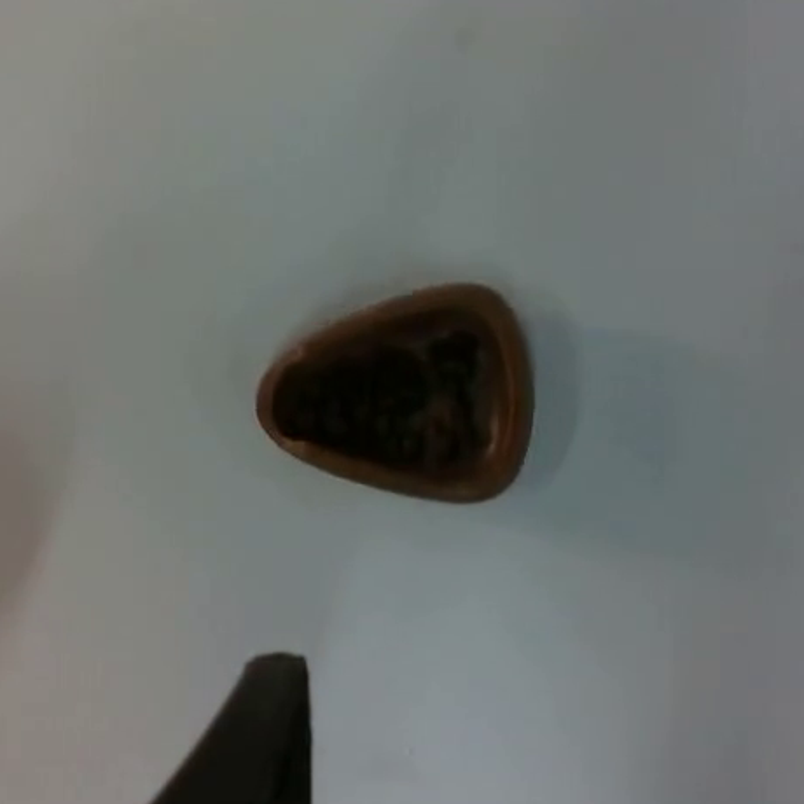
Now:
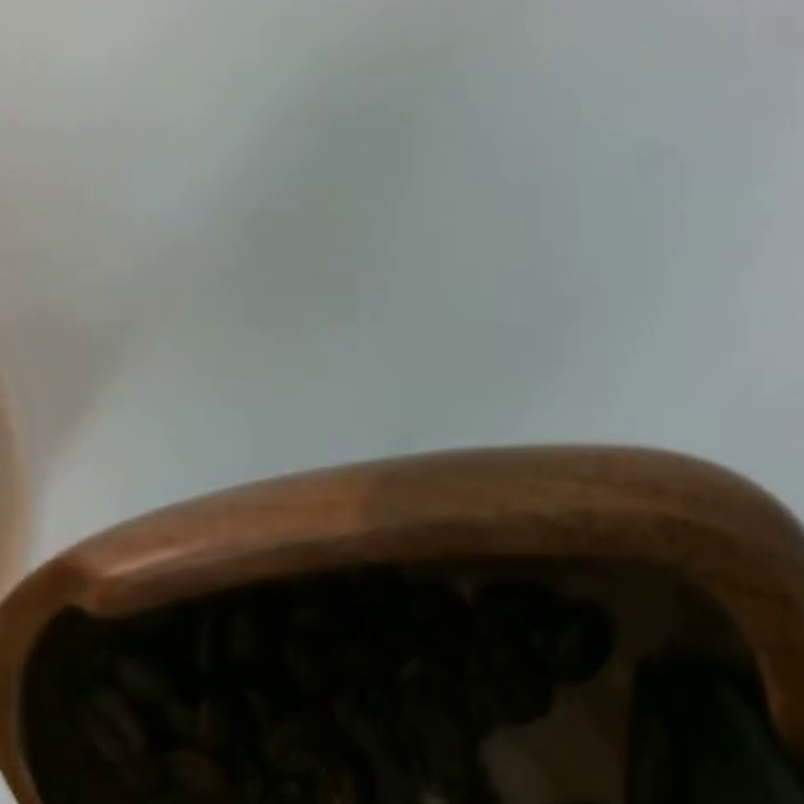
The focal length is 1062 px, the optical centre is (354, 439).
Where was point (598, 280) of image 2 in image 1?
[439, 172]
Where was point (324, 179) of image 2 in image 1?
[157, 177]
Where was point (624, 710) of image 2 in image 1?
moved
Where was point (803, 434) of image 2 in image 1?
[699, 246]
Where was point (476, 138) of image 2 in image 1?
[283, 85]
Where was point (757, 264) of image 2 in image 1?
[600, 94]
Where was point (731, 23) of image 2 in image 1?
out of view
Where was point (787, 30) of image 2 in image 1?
out of view
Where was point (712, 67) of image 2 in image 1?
out of view
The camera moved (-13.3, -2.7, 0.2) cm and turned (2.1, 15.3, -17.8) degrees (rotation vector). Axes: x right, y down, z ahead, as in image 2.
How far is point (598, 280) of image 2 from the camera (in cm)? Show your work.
In image 1: (439, 172)
Lens distortion: small
Without the rotation = (439, 172) rotated by (-2.1, -15.3, 17.8) degrees = (230, 206)
Disparity in x = 230 - 598 = -368 px
Pixels from centre = 230 - 354 = -124 px
Depth = (focal length * move right - pixels from centre * move ahead) / disparity = (1062 * (-13.3) - (-124) * 0.2) / (-368) = (-14124.6 - (-24.8)) / (-368) = -14099.8 / (-368) = 38.3 cm
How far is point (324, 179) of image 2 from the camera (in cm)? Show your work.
In image 1: (157, 177)
Lens distortion: small
Without the rotation = (157, 177) rotated by (-2.1, -15.3, 17.8) degrees = (-57, 102)
Disparity in x = -57 - 324 = -381 px
Pixels from centre = -57 - 354 = -411 px
Depth = (focal length * move right - pixels from centre * move ahead) / disparity = (1062 * (-13.3) - (-411) * 0.2) / (-381) = (-14124.6 - (-82.2)) / (-381) = -14042.4 / (-381) = 36.9 cm
